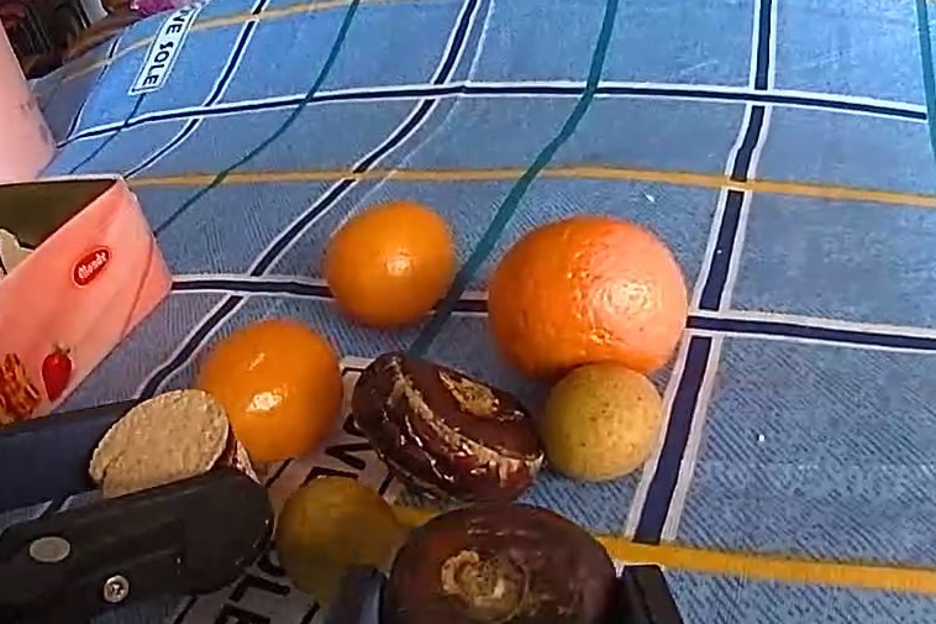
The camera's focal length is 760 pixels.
Vertical direction in the photo, the dark wrinkled fruit seen at (498, 623) to the green-yellow fruit seen at (600, 417): up.
the depth move for the dark wrinkled fruit seen at (498, 623) to reach the green-yellow fruit seen at (600, 417), relative to the camera, is farther
